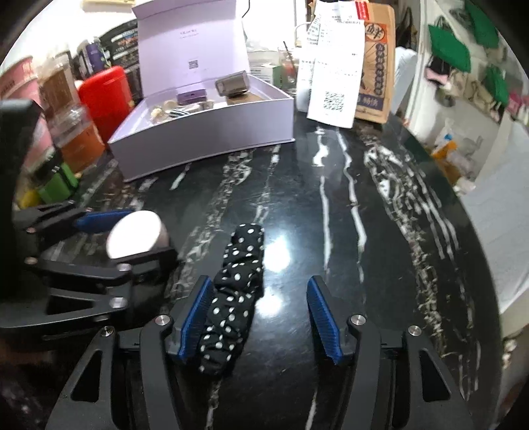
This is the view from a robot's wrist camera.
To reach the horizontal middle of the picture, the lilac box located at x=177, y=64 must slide right.
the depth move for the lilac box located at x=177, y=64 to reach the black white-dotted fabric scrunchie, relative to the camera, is closer
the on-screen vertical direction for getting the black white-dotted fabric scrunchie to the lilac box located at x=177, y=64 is up
